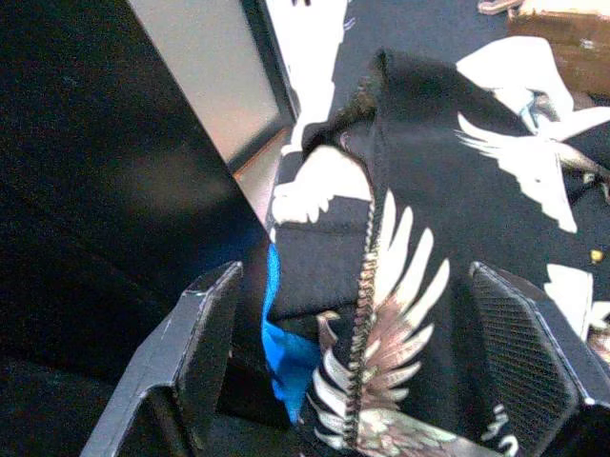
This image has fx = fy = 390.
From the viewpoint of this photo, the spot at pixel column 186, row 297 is 3.5 in away.
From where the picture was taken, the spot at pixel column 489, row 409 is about 4.2 in away.
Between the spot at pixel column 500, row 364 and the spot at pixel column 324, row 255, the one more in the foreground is the spot at pixel column 500, row 364.
